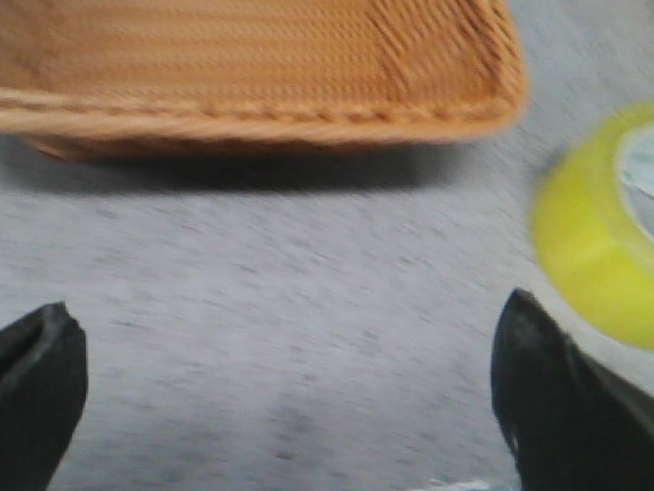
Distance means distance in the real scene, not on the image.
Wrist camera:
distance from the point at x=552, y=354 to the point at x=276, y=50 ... 25.4 cm
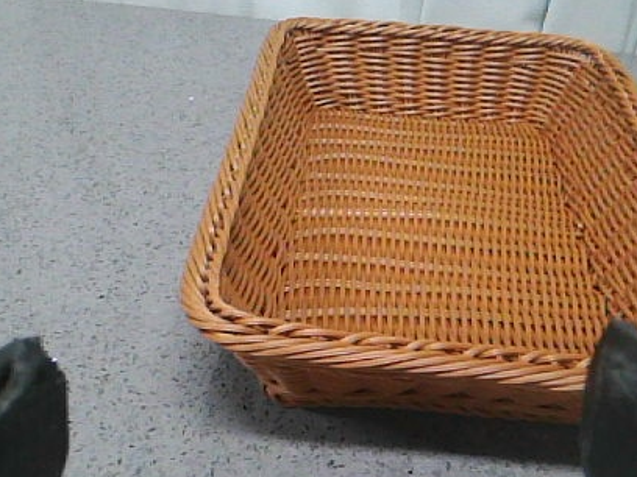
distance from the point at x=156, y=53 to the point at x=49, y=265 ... 28.4 cm
